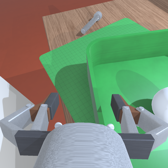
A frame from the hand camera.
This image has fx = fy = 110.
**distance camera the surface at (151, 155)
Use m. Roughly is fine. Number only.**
0.17

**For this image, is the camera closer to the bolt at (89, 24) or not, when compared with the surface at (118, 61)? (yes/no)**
No

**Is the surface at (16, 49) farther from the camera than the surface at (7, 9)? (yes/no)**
No

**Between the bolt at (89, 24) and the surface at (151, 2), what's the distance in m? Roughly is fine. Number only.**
0.29

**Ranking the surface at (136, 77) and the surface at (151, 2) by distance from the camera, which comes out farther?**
surface at (151, 2)

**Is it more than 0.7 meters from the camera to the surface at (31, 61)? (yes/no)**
Yes

